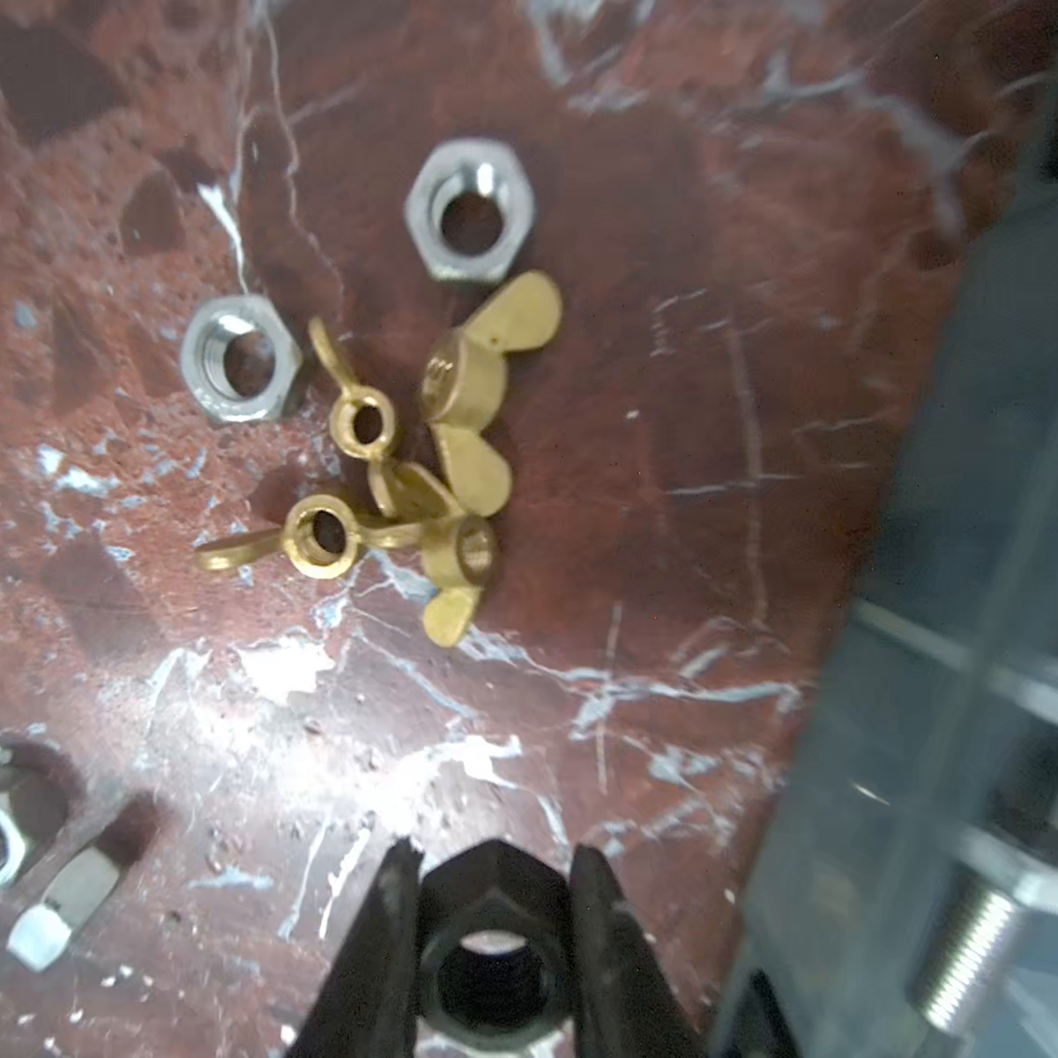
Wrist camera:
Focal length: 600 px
Teleop here, how wide is the large grey hex nut near (470, 167) so I can set the jaws? (Unit: centimetres)
Answer:
2.6 centimeters wide.
Which object has the greater depth, the large grey hex nut near (470, 167) or the black nut near (494, 901)?
Answer:
The more distant is the large grey hex nut.
